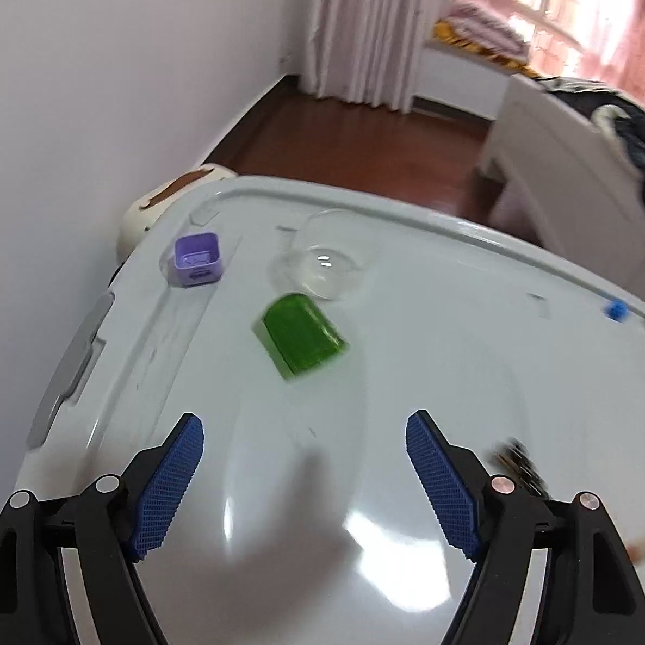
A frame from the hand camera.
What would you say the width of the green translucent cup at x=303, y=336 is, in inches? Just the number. 1.6
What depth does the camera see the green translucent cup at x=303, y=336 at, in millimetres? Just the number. 188
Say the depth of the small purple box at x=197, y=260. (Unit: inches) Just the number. 8.3
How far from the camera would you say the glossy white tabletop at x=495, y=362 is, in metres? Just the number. 0.211
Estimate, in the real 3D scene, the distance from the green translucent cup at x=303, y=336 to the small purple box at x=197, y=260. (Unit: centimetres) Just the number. 9.0
